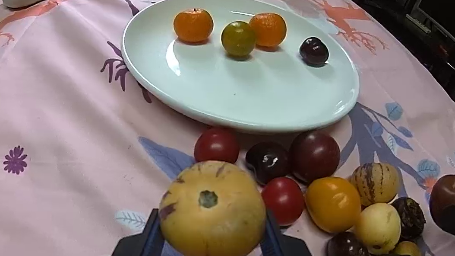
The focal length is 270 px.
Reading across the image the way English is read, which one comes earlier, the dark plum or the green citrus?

The green citrus

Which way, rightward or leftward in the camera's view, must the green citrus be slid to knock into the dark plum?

Rightward

